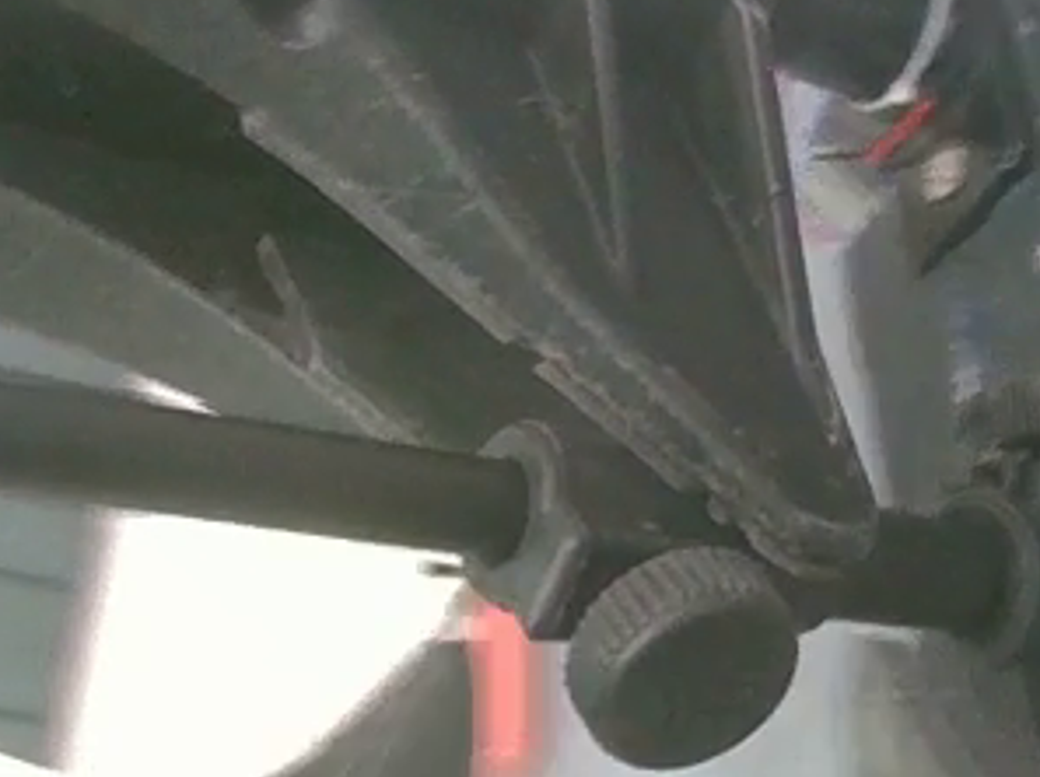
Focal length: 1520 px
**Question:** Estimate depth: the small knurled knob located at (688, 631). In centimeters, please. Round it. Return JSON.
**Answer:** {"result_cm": 14}

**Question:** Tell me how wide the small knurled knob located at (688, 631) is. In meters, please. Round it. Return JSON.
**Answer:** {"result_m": 0.02}

